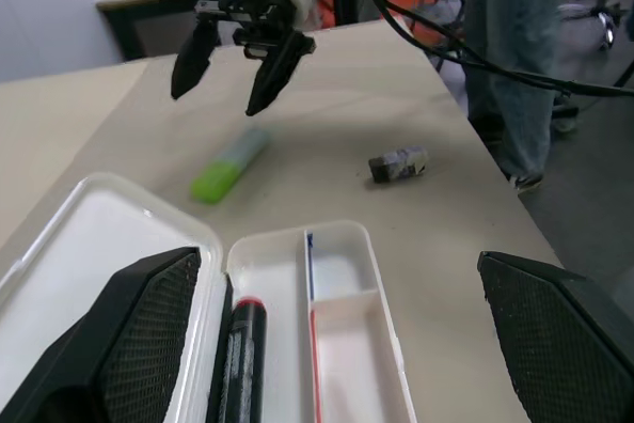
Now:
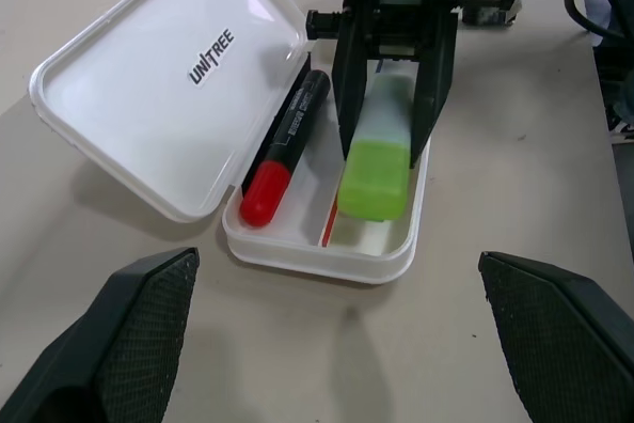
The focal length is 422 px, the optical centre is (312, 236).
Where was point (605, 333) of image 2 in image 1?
on the gripper
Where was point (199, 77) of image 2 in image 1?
hidden
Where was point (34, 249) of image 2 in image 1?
out of view
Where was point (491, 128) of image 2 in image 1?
[460, 315]
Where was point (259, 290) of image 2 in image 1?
out of view
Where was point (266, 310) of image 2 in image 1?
out of view
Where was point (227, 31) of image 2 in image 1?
hidden
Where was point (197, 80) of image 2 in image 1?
hidden
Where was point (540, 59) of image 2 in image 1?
[468, 207]
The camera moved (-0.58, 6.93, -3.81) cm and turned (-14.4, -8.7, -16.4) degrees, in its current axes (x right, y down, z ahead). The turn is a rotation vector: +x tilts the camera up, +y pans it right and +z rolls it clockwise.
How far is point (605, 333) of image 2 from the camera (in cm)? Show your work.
In image 1: it moves with the camera, so can't triangulate
Depth: about 6.3 cm
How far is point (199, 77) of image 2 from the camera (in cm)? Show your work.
In image 1: hidden, so can't triangulate
Depth: about 20.6 cm
